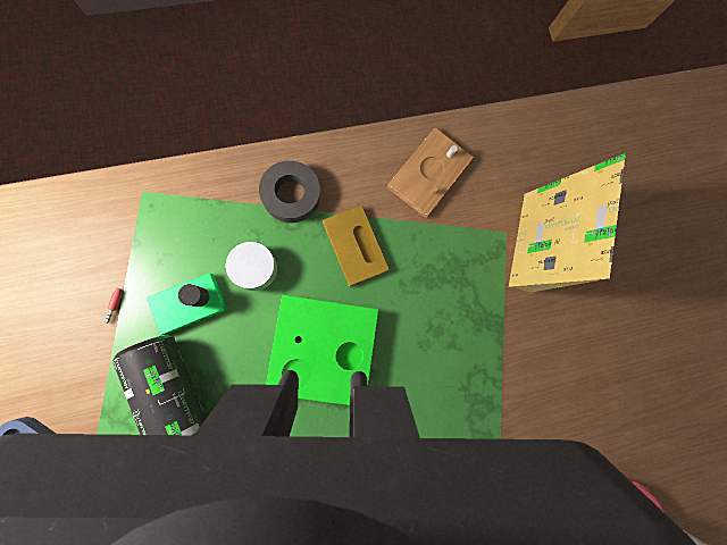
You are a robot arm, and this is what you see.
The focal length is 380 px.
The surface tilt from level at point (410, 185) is 0°.
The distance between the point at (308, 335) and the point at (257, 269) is 84 millimeters.
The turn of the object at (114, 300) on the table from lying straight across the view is 76°.
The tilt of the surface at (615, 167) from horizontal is 77°.
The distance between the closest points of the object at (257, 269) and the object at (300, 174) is 35 millimeters.
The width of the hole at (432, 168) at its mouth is 29 millimeters.
